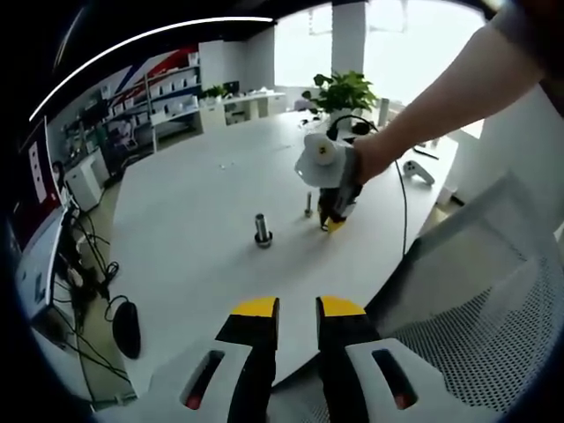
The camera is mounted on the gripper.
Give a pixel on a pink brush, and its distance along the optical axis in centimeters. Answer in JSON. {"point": null, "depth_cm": null}
Find a potted plant. Give the pixel, then the depth in centimeters. Answer in JSON. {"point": [344, 88], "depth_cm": 79}
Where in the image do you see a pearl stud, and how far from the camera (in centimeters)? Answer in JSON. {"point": null, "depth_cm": null}
Pixel x=182, y=106 is how far from the camera in centimeters? Round it. Answer in JSON. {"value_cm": 230}
